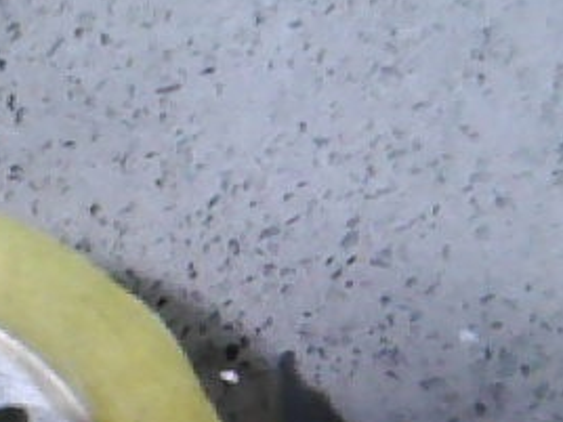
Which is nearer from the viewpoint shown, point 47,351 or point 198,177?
point 47,351

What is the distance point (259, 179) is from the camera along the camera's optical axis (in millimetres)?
196

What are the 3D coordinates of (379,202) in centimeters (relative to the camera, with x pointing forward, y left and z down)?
(19.4, -1.8, -0.2)

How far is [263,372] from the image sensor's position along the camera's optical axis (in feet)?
0.605

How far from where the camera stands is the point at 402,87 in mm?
202

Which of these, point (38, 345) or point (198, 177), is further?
point (198, 177)

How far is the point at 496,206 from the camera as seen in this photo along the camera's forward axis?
0.637ft

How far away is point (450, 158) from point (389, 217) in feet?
0.053

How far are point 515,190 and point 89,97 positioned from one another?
3.21 inches

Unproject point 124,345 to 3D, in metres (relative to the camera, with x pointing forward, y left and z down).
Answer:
(0.137, 0.021, 0.018)

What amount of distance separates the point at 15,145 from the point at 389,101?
7.2cm

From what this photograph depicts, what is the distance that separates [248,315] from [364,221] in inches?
1.08

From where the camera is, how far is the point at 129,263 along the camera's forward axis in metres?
0.190

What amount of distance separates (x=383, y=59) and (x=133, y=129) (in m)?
0.050

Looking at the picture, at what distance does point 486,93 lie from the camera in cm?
20.1

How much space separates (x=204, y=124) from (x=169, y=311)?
0.037 metres

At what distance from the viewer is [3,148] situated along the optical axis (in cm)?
19.7

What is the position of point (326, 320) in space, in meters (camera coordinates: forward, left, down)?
(0.187, -0.008, 0.019)

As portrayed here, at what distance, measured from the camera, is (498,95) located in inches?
7.91

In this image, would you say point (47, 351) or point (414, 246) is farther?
point (414, 246)

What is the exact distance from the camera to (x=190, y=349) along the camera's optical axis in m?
0.185
